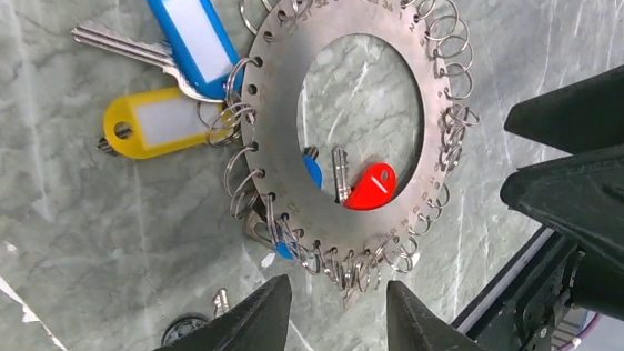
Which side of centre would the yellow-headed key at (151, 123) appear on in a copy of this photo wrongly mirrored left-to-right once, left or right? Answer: right
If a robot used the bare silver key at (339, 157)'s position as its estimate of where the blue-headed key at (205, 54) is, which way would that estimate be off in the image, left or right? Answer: right
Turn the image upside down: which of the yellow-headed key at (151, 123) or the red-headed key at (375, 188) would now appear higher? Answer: the red-headed key
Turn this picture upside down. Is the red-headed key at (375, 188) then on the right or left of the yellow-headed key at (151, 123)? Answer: left
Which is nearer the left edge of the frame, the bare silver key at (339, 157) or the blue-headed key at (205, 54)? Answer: the blue-headed key
